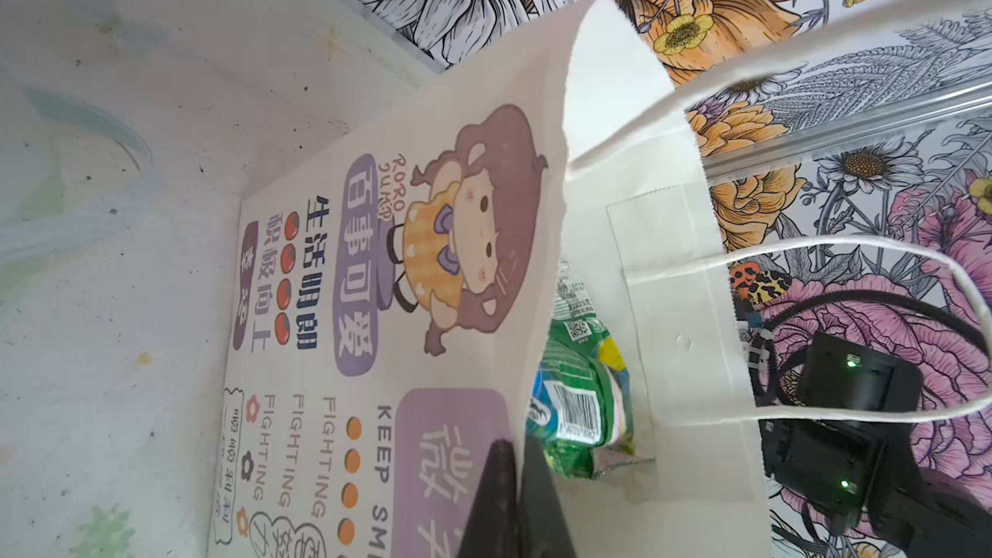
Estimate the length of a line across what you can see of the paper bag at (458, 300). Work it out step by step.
Actual span ≈ 28.9 cm
Edge pixels: (233, 300), (730, 300)
Span in pixels = 730 − 233 = 497 px
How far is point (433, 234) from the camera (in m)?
0.129
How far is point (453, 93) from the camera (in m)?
0.135
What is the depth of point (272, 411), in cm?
19.5
